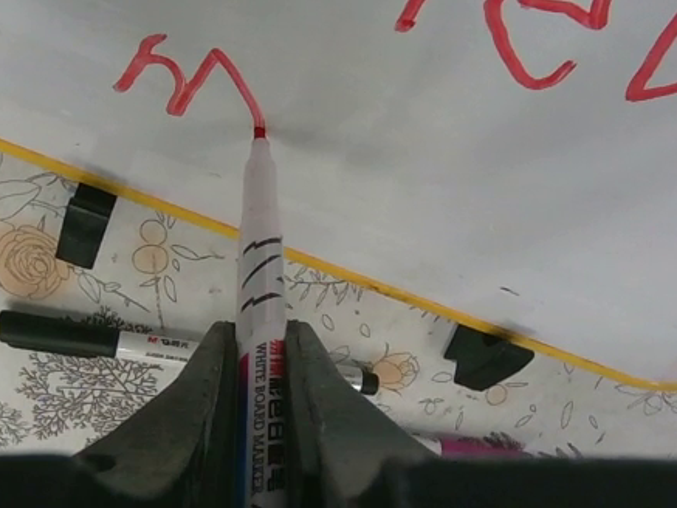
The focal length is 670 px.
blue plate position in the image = can't see any blue plate
measured depth of pixel 508,426 (cm) = 29.0
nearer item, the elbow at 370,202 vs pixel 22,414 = not in this picture
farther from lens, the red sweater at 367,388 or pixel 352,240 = no red sweater in this image
the red whiteboard marker at 259,248 depth (from camera) (cm) = 14.1
pixel 240,497 range from camera (cm) = 10.2
